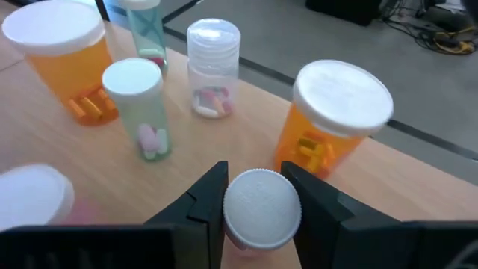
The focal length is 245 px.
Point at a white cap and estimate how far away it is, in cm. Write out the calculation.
Location: (261, 206)
Edges: (262, 169), (262, 250)
Apparent size = 250 - 169 = 81 px
Physical size ~ 2.5 cm
Distance from the camera = focal length * physical size / apparent size = 245 * 2.5 / 81 = 7.6 cm
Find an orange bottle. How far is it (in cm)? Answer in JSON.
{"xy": [333, 123], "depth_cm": 10.3}
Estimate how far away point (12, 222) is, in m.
0.072
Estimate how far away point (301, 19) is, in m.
2.139
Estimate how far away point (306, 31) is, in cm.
202.2
